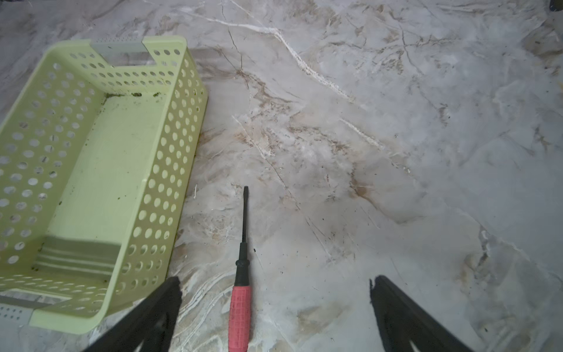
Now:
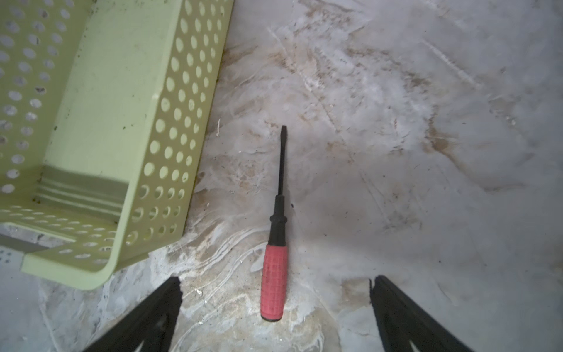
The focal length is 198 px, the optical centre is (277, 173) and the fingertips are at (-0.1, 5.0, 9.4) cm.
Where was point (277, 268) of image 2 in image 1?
[241, 306]
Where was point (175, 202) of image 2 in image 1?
[157, 256]
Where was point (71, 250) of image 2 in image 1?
[70, 305]
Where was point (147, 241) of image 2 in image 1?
[132, 291]
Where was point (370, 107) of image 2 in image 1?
[308, 167]
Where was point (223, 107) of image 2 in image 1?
[199, 175]
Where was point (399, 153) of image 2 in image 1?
[333, 200]
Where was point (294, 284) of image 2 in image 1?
[258, 320]
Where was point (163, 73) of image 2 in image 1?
[153, 153]
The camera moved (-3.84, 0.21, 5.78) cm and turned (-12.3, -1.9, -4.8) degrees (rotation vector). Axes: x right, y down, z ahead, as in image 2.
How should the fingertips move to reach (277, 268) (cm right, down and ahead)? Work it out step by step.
Match in image 1: (241, 306)
Lens distortion: small
With the camera's turn undone = (241, 306) rotated by (12.3, 1.9, 4.8) degrees = (243, 248)
Parallax in x = 243 − 277 = -34 px
Pixels from centre = 243 − 277 = -34 px
Depth = (focal length × move right − pixels from centre × move ahead) / parallax = (198 × (-3.84) − (-34) × 5.78) / (-34) = (-760.32 − (-196.52)) / (-34) = -563.8 / (-34) = 16.6 cm
Right of the camera ≈ 0.0 cm
Down from the camera ≈ 7.5 cm
From the fingertips = (right, down, depth) − fingertips = (0.0, 7.5, 16.6) − (-0.1, 5.0, 9.4) = (0.1, 2.5, 7.2) cm
If I closed now, would that point be between the fingertips? no
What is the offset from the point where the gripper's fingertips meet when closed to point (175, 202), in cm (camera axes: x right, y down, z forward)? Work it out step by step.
Match in image 1: (157, 256)
Lens distortion: small
With the camera's turn undone = (157, 256) rotated by (12.3, 1.9, 4.8) degrees = (168, 199)
Parallax in x = 168 − 175 = -7 px, too small to triangulate
Estimated depth ≈ 17.5 cm
Right of the camera ≈ -9.1 cm
Down from the camera ≈ 2.3 cm
From the fingertips = (right, down, depth) − fingertips = (-9.1, 2.3, 17.5) − (-0.1, 5.0, 9.4) = (-9.0, -2.7, 8.1) cm
If I closed now, would that point be between the fingertips? no
